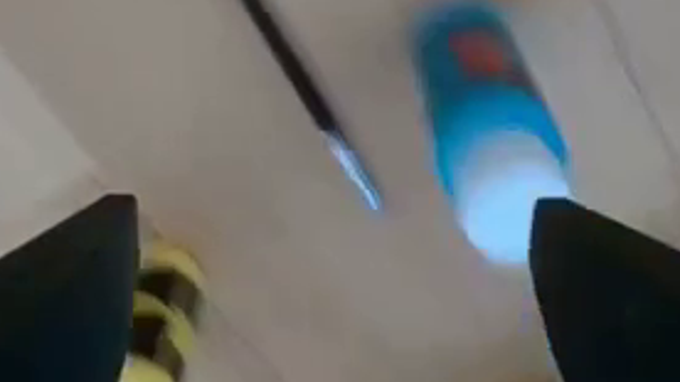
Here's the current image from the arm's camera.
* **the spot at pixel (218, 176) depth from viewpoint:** 308 millimeters
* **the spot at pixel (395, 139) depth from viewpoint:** 300 millimeters
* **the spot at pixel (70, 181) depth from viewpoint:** 309 millimeters
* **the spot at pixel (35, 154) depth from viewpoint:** 302 millimeters
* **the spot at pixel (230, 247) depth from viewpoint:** 329 millimeters
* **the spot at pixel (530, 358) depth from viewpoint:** 365 millimeters
